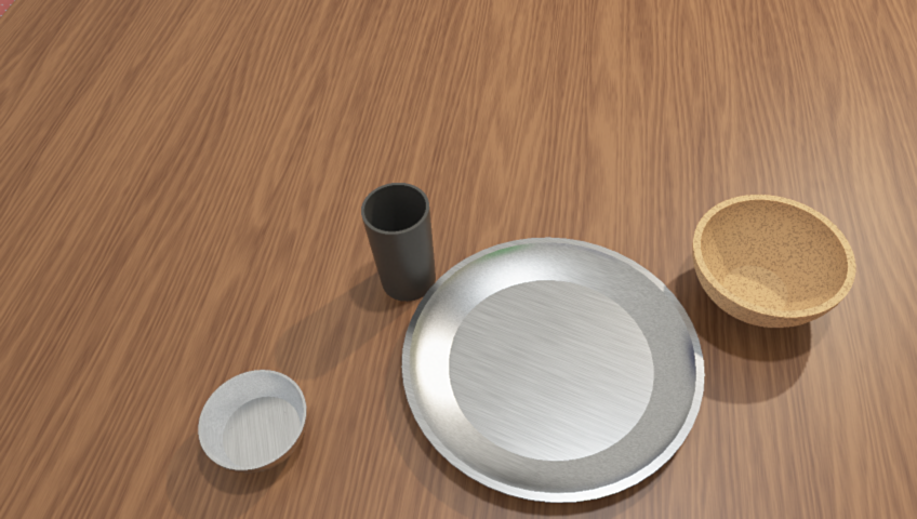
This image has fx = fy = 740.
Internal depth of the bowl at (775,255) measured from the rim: 0.044 m
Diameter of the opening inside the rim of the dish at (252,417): 0.064 m
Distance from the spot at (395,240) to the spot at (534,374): 0.128 m
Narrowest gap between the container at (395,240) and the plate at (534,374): 0.006 m
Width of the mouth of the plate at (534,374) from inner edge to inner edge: 0.186 m
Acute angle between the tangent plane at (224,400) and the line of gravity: 18 degrees
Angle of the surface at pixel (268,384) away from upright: 20 degrees
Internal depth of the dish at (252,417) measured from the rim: 0.021 m
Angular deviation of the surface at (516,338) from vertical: 90 degrees
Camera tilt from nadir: 37 degrees
